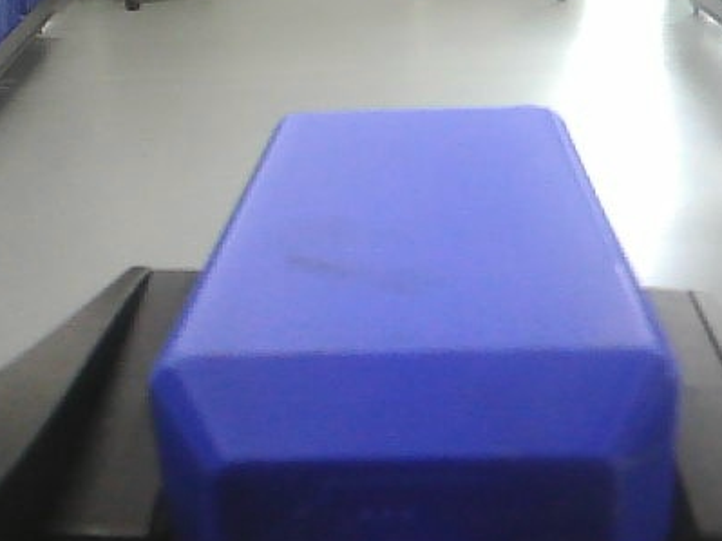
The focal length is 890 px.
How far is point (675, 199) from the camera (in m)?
2.153
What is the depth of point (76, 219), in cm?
207.5
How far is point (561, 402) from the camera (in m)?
0.069
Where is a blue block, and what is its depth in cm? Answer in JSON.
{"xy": [415, 297], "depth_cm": 8.1}
